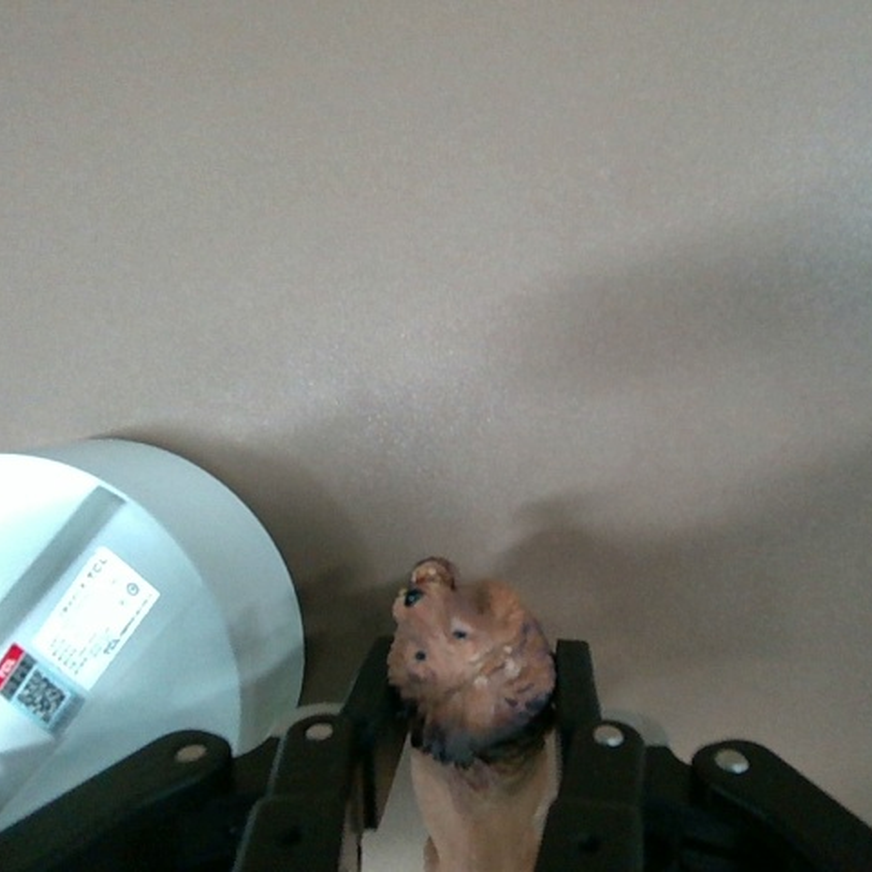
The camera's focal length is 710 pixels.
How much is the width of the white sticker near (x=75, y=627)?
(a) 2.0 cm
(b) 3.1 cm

(a) 2.0 cm

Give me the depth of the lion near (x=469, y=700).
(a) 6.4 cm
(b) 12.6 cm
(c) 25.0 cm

(b) 12.6 cm

